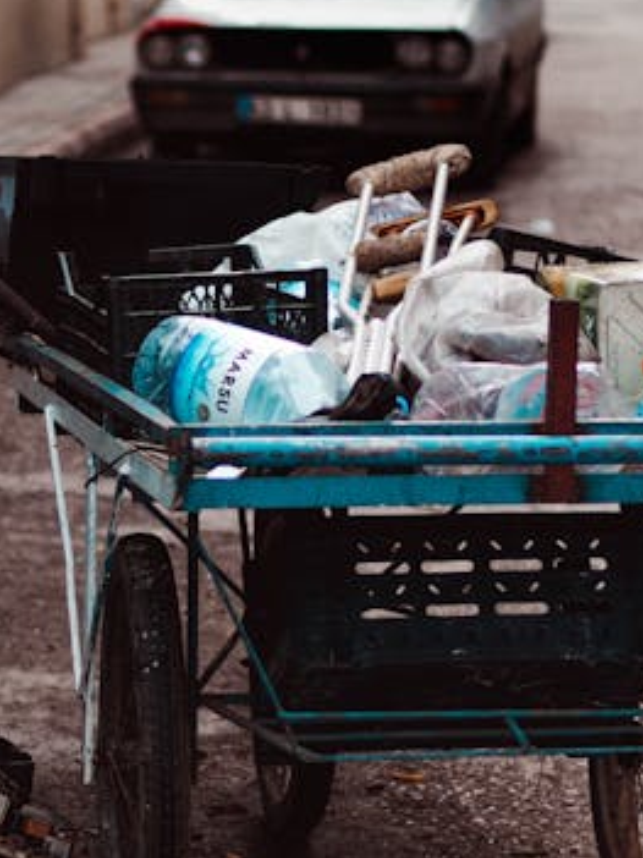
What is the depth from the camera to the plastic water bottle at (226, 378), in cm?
431.2
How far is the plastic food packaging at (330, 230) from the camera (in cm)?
511.3
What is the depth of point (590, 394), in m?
4.238
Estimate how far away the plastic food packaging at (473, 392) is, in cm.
432.0
